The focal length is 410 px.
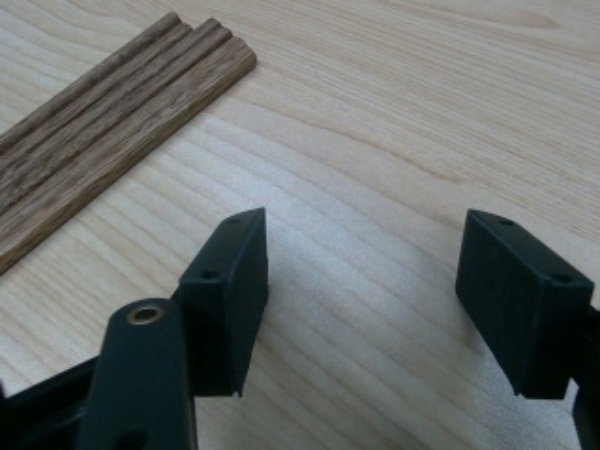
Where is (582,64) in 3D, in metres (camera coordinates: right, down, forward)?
(0.106, -0.060, 0.146)

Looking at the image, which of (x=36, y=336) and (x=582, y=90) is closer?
(x=36, y=336)

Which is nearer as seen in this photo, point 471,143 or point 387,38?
point 471,143

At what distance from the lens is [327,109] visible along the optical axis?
141 millimetres

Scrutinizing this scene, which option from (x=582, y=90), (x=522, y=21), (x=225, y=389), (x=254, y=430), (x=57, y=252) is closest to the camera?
(x=225, y=389)

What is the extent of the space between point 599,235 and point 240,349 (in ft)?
0.34

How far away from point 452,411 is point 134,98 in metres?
0.14

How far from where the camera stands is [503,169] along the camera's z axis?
124mm

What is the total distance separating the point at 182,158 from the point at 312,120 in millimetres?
44

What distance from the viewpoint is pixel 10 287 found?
113 millimetres

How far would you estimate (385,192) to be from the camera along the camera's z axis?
12.2 centimetres

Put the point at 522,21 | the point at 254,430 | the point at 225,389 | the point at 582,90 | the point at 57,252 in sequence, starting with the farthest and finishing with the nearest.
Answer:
the point at 522,21 > the point at 582,90 > the point at 57,252 > the point at 254,430 > the point at 225,389

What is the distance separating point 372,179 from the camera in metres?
0.12

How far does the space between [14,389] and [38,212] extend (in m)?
0.05

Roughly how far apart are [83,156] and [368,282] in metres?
0.10

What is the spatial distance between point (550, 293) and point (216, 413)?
7.4cm

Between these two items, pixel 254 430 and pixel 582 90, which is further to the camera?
pixel 582 90

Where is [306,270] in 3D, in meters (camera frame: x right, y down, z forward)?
(0.002, 0.012, 0.111)

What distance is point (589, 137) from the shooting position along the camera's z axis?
0.13m

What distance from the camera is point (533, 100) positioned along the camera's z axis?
0.452 feet

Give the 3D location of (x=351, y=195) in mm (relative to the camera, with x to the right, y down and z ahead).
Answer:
(16, -9, 122)

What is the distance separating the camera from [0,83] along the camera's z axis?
0.15m

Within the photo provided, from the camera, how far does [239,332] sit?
72 millimetres
